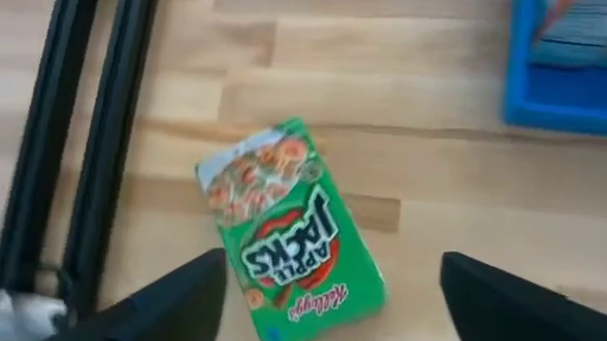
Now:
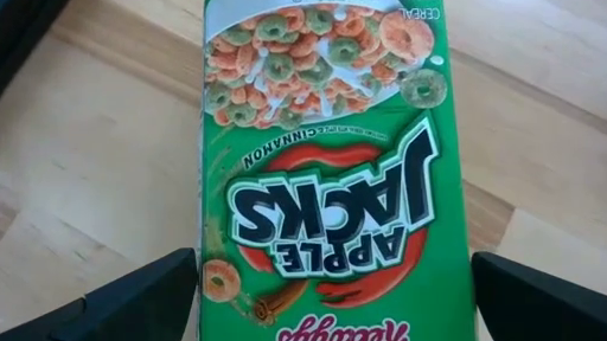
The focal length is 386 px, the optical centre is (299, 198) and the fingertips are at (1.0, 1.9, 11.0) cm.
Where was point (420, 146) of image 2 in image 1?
[318, 200]
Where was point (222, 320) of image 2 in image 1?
[261, 315]
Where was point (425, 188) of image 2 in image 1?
[328, 219]
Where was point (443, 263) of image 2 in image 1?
[350, 249]
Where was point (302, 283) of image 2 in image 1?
[290, 285]
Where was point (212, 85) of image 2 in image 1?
[216, 211]
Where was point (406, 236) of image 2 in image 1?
[328, 244]
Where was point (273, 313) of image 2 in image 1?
[283, 302]
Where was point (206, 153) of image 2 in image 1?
[225, 242]
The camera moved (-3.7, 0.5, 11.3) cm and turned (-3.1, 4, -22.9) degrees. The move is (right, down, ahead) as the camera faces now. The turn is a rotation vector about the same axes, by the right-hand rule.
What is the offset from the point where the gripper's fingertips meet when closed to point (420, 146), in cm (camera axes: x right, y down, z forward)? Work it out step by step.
Match in image 1: (318, 200)
Lens distortion: small
Corrected for the turn = (318, 200) rotated by (3.1, -4, 22.9) degrees = (294, 182)
Shift in x = 294 - 420 = -126 px
Pixels from centre = 294 - 299 = -5 px
Depth = (focal length · move right - pixels from centre · move ahead) / shift = (386 · (-3.7) - (-5) · 11.3) / (-126) = (-1428.2 - (-56.5)) / (-126) = -1371.7 / (-126) = 10.9 cm
Right of the camera = (x - centre x) · depth / focal length = (420 - 299) · 10.9 / 386 = 3.4 cm
Down from the camera = (y - centre y) · depth / focal length = (146 - 198) · 10.9 / 386 = -1.5 cm
From the fingertips = (right, down, depth) - fingertips = (3.4, -1.5, 10.9) - (1.0, 1.9, 11.0) = (2.4, -3.4, -0.1) cm
If I closed now, would that point be between the fingertips? no
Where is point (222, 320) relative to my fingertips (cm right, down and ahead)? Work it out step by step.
Match in image 1: (261, 315)
Lens distortion: small
Corrected for the turn = (261, 315) rotated by (3.1, -4, 22.9) degrees = (196, 265)
Shift in y = 265 - 320 = -55 px
Pixels from centre = 265 - 198 = 67 px
Depth = (focal length · move down - pixels from centre · move ahead) / shift = (386 · 0.5 - 67 · 11.3) / (-55) = (193 - 757.1) / (-55) = -564.1 / (-55) = 10.3 cm
Right of the camera = (x - centre x) · depth / focal length = (222 - 299) · 10.3 / 386 = -2.1 cm
Down from the camera = (y - centre y) · depth / focal length = (320 - 198) · 10.3 / 386 = 3.3 cm
From the fingertips = (right, down, depth) - fingertips = (-2.1, 3.3, 10.3) - (1.0, 1.9, 11.0) = (-3.1, 1.4, -0.7) cm
If I closed now, would that point be between the fingertips? maybe
